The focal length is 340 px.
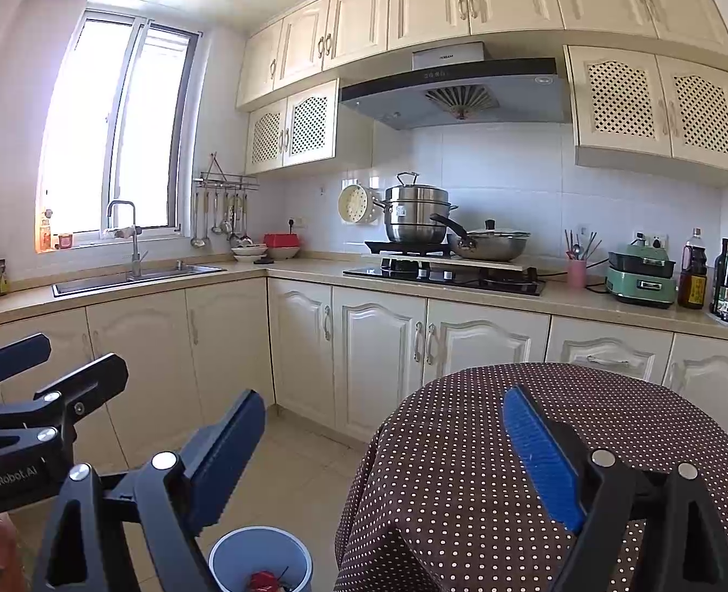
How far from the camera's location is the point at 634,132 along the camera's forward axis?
2.469ft

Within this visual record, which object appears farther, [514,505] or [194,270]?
[194,270]

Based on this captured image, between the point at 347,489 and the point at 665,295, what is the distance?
1.270 meters

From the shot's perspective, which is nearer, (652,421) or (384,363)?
(652,421)

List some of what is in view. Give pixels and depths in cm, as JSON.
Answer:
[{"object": "polka-dot-draped table", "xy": [469, 454], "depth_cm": 34.8}]

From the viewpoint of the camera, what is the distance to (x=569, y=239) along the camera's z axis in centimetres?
115.6

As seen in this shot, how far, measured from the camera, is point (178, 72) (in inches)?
58.56

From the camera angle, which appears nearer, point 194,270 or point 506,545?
point 506,545

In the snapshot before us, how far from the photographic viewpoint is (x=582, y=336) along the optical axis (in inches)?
30.39

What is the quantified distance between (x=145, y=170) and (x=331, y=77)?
111.2 cm

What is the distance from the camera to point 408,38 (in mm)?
1103

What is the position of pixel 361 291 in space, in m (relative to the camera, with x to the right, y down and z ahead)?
(-0.010, -0.017, 1.181)

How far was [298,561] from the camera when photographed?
61.9cm

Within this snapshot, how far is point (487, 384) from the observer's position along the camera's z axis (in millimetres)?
529

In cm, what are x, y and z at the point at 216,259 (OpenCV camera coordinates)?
(-86.9, -21.7, 183.4)

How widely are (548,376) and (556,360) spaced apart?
0.347m

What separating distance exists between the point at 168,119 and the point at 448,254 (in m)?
1.735

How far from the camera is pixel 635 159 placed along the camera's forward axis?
84.2 cm
